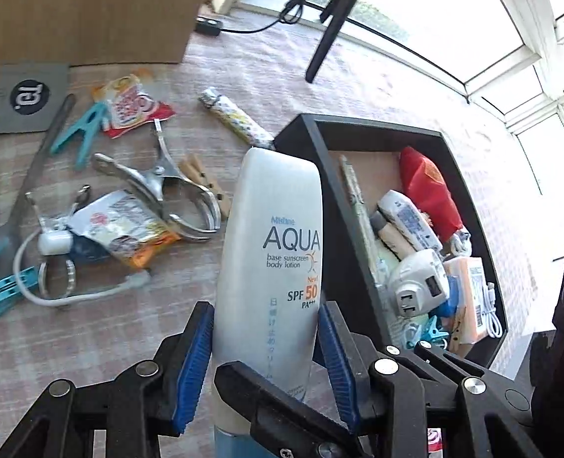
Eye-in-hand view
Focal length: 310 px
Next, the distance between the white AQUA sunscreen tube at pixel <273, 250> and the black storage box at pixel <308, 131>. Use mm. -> 184 mm
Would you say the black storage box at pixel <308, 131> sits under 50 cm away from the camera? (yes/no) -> yes
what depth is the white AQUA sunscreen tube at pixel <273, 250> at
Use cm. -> 11.0 cm
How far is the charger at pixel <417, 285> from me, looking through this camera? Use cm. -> 27.2 cm
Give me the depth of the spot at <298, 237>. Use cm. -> 11.5 cm
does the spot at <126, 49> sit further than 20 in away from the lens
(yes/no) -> no
